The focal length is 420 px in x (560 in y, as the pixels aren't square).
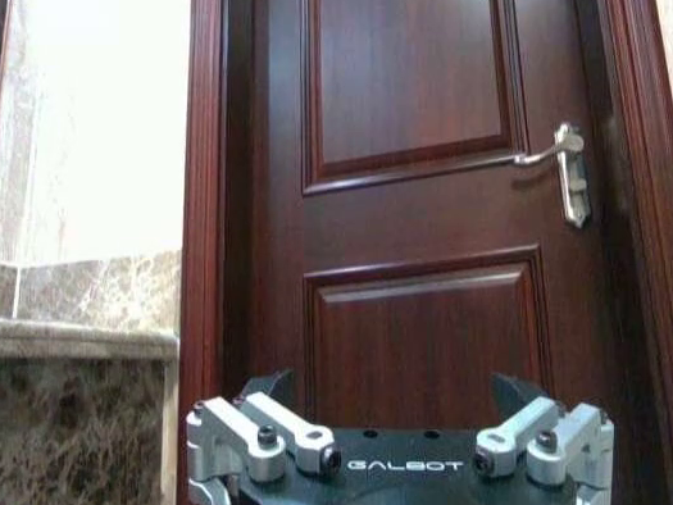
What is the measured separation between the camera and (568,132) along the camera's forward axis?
720mm

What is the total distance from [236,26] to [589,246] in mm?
769

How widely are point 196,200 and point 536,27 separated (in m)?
0.701

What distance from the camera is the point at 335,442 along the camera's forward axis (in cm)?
13.2

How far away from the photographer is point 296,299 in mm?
840

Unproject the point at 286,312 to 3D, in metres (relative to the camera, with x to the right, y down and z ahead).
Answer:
(-0.096, 0.088, 0.842)

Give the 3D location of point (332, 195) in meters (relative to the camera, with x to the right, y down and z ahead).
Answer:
(-0.005, -0.088, 0.851)

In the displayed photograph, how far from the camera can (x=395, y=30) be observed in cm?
86.9

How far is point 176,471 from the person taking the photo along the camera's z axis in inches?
28.68

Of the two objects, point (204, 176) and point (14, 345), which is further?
point (204, 176)

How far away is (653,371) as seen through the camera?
1.837ft

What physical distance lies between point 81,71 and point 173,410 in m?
0.617

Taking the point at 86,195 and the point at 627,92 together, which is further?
the point at 86,195

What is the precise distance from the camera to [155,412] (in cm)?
73.8

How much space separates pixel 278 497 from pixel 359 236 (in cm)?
70.4

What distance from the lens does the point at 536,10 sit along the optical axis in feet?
2.577

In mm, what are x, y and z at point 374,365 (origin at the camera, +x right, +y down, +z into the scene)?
(74, 158, 778)

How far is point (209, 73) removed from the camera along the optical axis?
83.8 centimetres

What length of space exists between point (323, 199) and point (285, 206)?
0.275 ft

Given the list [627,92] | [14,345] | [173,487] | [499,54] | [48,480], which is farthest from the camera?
[499,54]

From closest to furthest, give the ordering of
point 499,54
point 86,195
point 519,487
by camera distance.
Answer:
point 519,487 < point 499,54 < point 86,195

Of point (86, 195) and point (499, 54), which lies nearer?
point (499, 54)

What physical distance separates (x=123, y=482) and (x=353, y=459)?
2.177 ft
